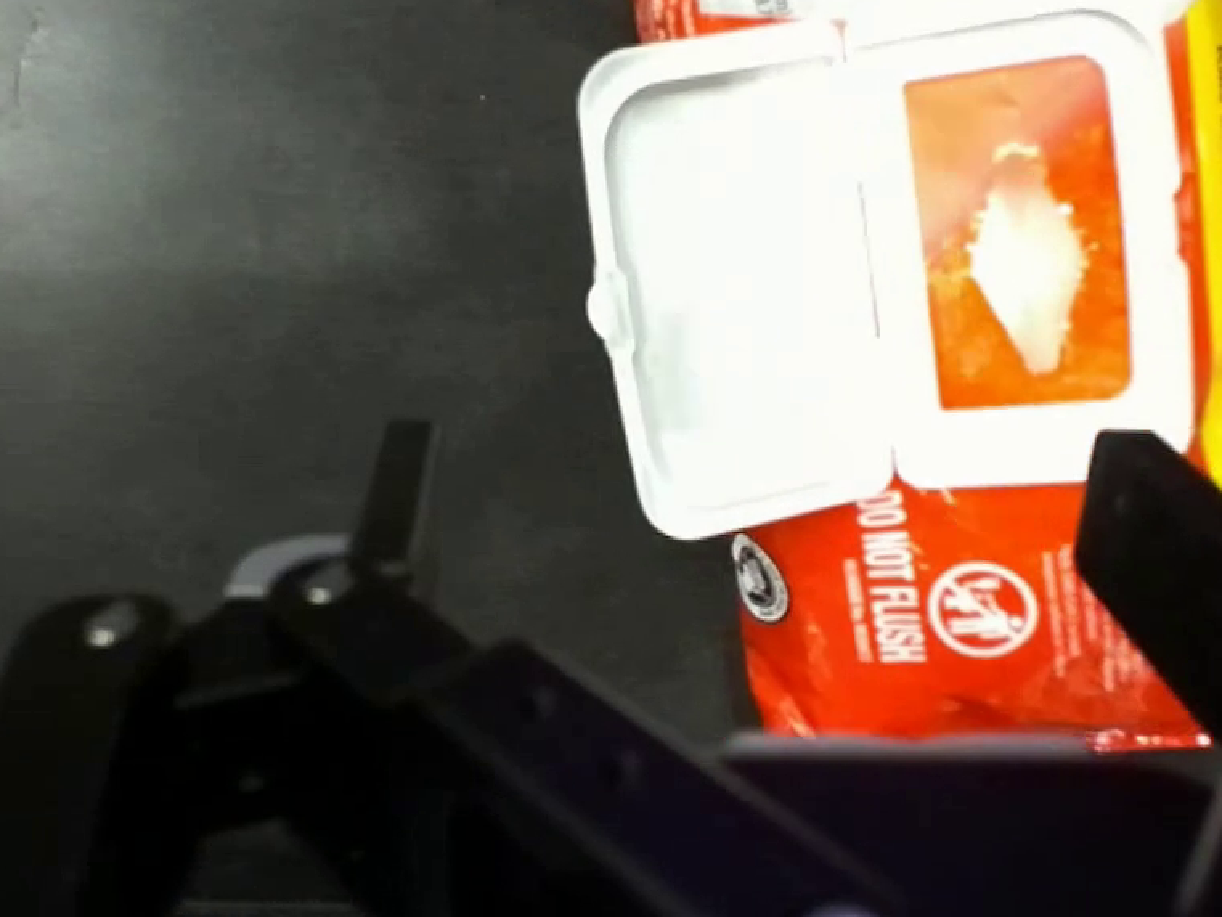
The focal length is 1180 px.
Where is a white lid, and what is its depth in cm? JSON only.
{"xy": [757, 296], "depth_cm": 27.2}
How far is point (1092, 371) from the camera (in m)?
0.268
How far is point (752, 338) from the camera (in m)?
0.273
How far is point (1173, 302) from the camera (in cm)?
25.9
